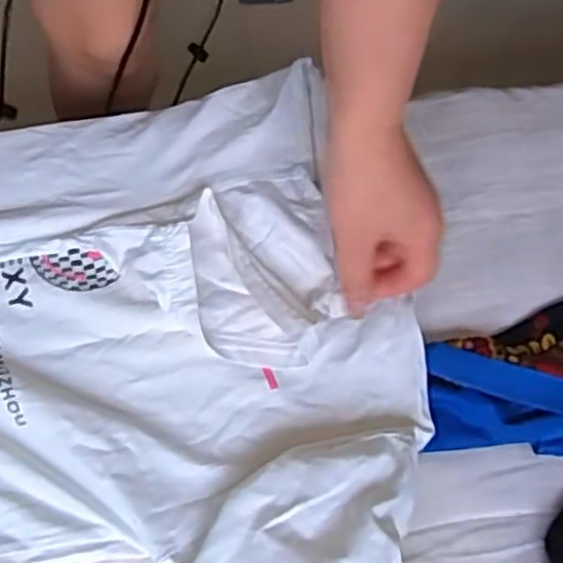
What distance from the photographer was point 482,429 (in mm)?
475

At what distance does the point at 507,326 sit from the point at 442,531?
5.39 inches

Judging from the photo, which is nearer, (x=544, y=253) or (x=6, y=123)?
(x=544, y=253)

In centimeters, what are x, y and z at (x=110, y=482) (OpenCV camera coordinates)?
(-10.0, 11.7, 43.0)

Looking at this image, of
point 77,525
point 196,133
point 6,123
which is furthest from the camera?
point 6,123

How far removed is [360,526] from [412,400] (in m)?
0.093

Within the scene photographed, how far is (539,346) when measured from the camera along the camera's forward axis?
0.496 m

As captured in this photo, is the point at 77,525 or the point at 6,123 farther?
the point at 6,123

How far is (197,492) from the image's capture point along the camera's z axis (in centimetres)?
44.4

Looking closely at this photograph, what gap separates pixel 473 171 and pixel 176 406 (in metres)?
0.260

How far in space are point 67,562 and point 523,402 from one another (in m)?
0.281

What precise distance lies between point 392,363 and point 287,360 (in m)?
0.063

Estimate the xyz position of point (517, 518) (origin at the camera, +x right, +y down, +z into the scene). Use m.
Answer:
(0.134, 0.139, 0.475)

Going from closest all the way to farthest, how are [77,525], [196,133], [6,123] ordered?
[77,525], [196,133], [6,123]

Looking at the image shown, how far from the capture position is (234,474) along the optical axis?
45.5 cm

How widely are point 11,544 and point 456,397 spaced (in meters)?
0.275

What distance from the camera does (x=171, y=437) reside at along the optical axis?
458 millimetres

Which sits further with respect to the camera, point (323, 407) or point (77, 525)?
point (323, 407)

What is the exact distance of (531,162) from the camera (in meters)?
0.554

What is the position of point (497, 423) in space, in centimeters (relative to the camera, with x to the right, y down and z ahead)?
(12.3, 8.3, 47.5)

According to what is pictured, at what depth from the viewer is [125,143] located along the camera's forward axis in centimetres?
52.5

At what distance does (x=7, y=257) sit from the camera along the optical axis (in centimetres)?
48.2

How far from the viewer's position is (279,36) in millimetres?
1031
